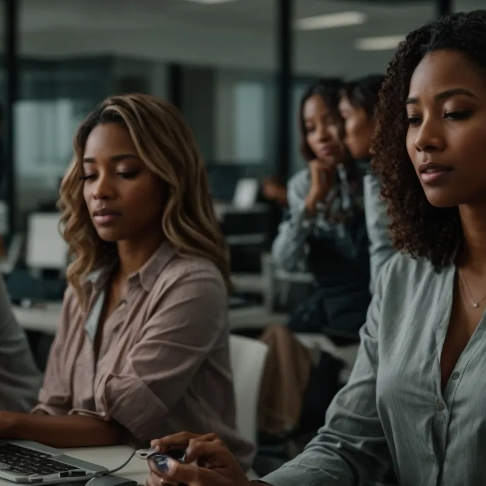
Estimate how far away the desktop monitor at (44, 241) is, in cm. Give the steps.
Endpoints: (46, 212), (46, 268)
Real span ≈ 27.3 cm
Span in pixels = 268 - 212 = 56 px
Focal length ≈ 1190 px
Depth = focal length * real span / span in pixels = 1190 * 27.3 / 56 = 580.1 cm
